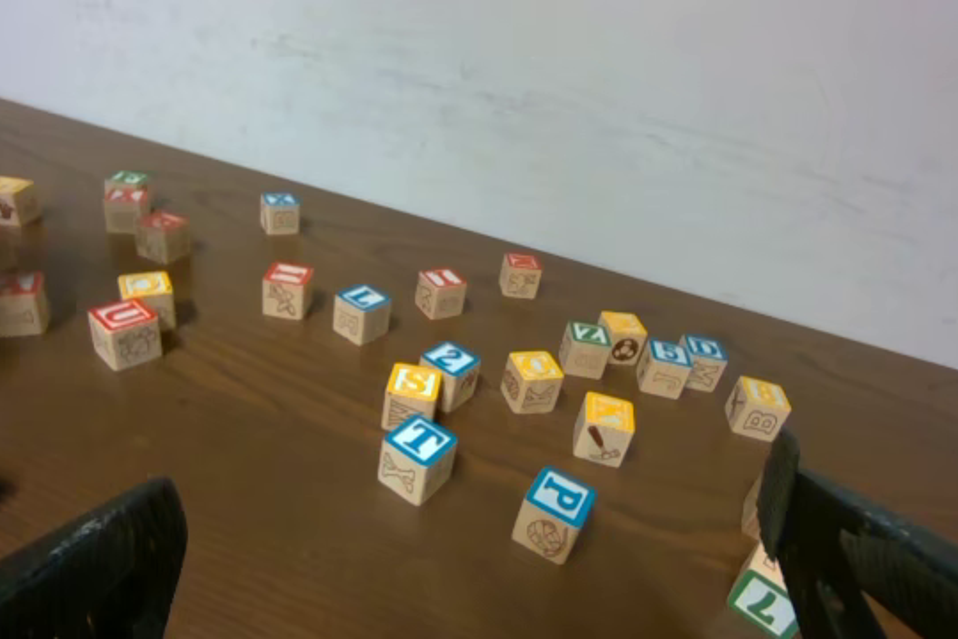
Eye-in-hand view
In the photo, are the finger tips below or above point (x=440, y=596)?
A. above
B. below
A

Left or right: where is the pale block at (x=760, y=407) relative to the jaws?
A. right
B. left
A

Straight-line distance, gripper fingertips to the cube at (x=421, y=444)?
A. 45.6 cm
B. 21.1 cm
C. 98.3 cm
B

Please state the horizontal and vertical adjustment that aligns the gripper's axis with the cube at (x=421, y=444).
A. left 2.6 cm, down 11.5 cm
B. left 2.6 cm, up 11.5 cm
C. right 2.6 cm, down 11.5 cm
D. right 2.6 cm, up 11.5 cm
A

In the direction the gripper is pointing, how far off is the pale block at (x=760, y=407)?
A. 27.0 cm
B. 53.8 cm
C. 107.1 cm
A

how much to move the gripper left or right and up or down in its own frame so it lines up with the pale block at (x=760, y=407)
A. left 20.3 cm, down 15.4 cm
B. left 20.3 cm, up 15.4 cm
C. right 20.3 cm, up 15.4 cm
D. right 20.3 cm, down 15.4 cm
D

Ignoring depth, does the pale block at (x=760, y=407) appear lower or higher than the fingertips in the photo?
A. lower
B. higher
B

